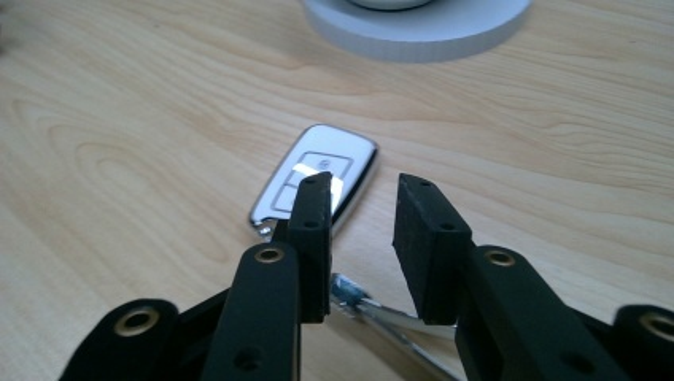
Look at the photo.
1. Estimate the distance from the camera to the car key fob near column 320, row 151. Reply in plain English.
Estimated at 16.9 cm.
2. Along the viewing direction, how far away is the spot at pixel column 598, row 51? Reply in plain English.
21.7 cm.
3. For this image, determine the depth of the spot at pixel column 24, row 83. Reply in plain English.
Roughly 23.9 cm from the viewpoint.
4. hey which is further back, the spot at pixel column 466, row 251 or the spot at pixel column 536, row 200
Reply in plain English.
Looks like the spot at pixel column 536, row 200.
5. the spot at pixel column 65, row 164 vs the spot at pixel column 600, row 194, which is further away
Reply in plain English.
Probably the spot at pixel column 65, row 164.
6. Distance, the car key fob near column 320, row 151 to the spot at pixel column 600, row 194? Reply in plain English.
I get 13.4 cm.
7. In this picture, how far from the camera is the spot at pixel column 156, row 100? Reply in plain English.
21.9 cm or so.
